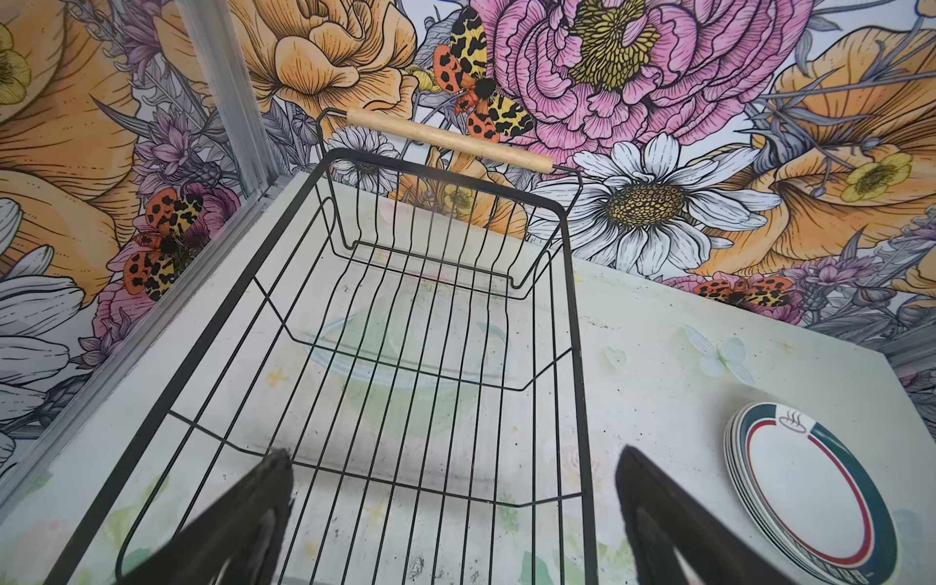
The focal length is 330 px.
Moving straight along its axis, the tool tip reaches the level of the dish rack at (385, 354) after twenty-nine centimetres.
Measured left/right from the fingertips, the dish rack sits nine centimetres to the left.
